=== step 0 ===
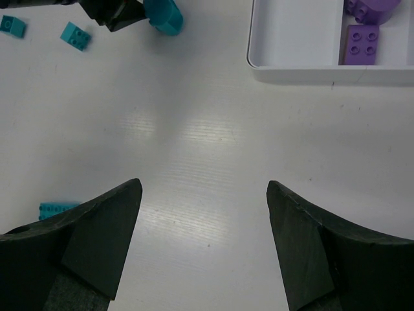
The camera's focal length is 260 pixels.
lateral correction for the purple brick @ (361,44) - right
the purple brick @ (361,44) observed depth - 11.5 inches
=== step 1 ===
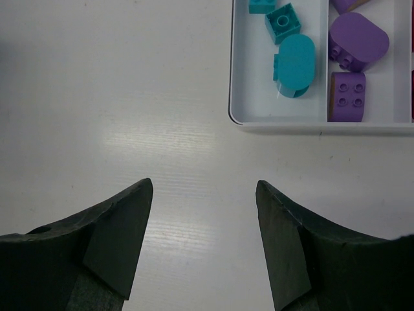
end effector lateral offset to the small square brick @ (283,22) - 3.5 inches to the right
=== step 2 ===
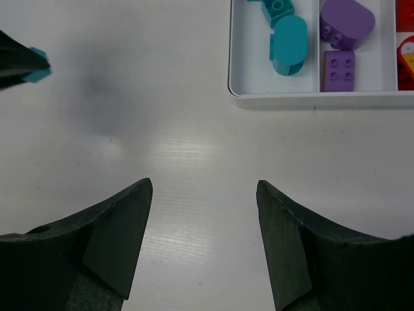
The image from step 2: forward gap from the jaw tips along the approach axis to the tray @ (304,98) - 6.1 inches
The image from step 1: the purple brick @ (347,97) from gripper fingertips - 8.4 inches
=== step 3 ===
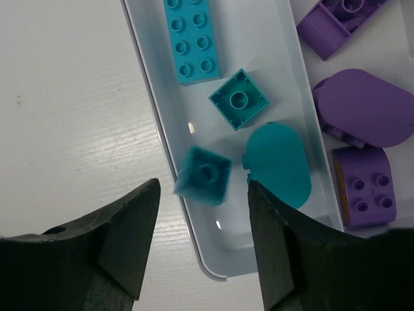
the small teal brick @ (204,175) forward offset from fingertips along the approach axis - 0.4 inches
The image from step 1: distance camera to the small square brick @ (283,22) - 11.9 inches
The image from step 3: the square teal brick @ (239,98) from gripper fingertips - 3.0 inches
